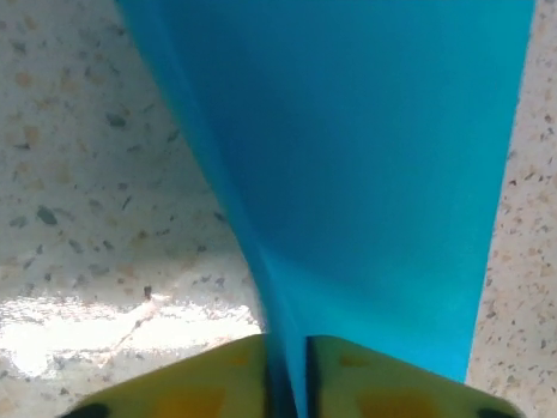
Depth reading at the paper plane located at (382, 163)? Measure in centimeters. 12.0
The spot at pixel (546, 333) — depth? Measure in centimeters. 15.4
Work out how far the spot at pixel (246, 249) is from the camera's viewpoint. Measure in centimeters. 11.9
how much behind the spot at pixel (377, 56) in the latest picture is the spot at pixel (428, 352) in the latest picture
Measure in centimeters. 3.2
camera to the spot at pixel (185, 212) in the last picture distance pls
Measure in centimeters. 11.2
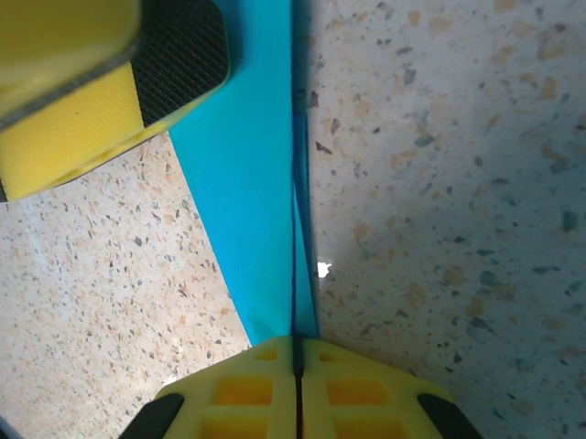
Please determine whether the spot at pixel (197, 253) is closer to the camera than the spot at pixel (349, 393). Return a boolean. False
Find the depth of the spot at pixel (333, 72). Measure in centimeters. 7.1
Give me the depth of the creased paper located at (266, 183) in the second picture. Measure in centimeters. 8.5
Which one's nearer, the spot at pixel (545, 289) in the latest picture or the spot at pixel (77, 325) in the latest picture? spot at pixel (545, 289) in the latest picture
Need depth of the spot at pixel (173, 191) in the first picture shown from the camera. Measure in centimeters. 11.0
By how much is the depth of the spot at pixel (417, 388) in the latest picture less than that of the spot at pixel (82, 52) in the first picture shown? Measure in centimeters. 3.3
